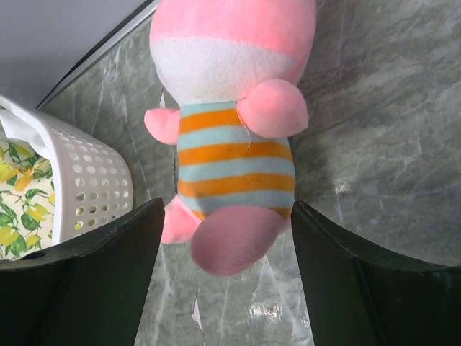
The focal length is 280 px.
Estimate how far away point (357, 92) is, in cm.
17.4
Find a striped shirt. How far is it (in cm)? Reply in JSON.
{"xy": [231, 166], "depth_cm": 14.5}
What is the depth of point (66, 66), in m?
0.38
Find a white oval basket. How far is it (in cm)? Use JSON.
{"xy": [91, 178], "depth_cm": 23.9}
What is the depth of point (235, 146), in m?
0.14
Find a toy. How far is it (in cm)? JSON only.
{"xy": [229, 58], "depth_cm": 12.8}
